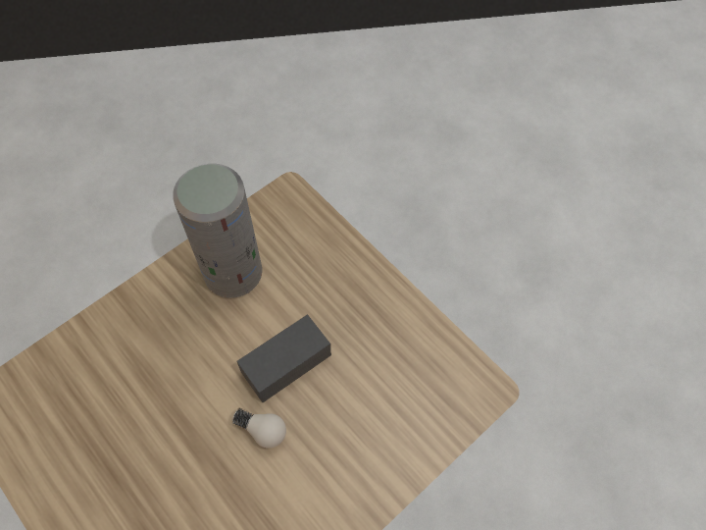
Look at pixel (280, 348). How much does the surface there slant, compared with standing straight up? 90°
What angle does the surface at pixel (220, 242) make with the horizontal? 90°
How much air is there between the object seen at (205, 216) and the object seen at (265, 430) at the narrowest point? 104 mm
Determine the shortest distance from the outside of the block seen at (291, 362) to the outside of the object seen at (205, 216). 58 mm
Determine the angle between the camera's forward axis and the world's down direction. 29°
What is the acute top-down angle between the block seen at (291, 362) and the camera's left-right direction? 37°
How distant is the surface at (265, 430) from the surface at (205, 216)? 171 mm
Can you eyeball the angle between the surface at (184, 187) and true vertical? 90°
